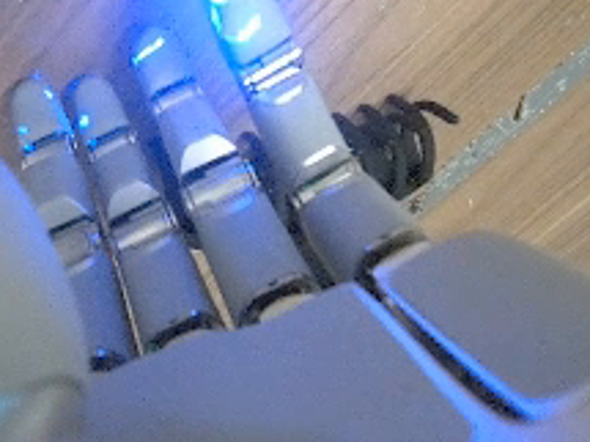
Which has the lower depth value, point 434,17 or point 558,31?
point 434,17
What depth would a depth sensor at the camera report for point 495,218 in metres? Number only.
0.341
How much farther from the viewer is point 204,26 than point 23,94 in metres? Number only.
0.027
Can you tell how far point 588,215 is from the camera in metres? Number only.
0.382
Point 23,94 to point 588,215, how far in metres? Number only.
0.322
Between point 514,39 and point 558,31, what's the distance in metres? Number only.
0.022
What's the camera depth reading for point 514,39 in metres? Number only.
0.265
